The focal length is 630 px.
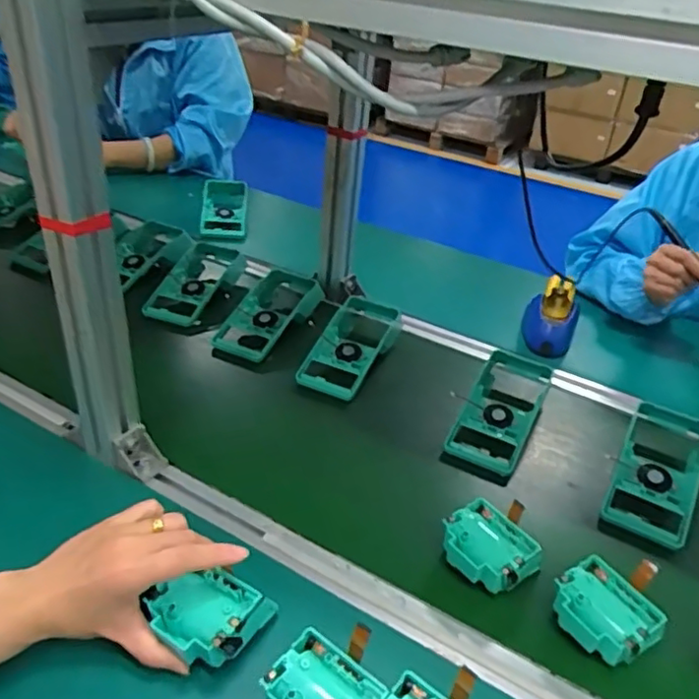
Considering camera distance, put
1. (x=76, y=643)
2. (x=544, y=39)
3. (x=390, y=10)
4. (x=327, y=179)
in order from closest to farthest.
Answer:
(x=544, y=39) → (x=390, y=10) → (x=76, y=643) → (x=327, y=179)

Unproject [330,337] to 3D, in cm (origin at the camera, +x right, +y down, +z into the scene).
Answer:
(-2.6, -1.7, 85.5)

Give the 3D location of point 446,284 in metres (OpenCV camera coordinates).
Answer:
(0.208, -0.140, 1.346)

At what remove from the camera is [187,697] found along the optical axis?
1.463 ft

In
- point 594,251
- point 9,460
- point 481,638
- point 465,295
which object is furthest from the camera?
point 465,295

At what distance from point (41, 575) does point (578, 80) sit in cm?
48.8

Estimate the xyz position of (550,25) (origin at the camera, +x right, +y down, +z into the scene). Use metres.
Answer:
(0.095, -0.154, 0.297)

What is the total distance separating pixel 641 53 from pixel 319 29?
179mm

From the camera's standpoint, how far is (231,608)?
1.541 feet

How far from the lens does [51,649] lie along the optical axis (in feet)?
1.491

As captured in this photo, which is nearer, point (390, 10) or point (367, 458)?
point (390, 10)

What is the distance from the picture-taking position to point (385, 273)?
129.7 centimetres

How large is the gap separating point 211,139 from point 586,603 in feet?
3.901

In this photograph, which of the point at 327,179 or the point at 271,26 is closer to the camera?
the point at 271,26

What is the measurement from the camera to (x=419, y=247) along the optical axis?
131.1 cm

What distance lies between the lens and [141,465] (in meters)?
0.629

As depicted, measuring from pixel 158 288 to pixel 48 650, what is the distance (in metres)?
0.553

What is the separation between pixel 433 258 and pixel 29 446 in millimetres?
881

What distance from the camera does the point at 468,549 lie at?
0.560m

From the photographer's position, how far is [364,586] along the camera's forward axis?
542mm

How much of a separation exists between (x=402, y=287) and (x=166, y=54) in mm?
672

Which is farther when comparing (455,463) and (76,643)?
(455,463)

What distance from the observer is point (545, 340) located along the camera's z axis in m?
0.897
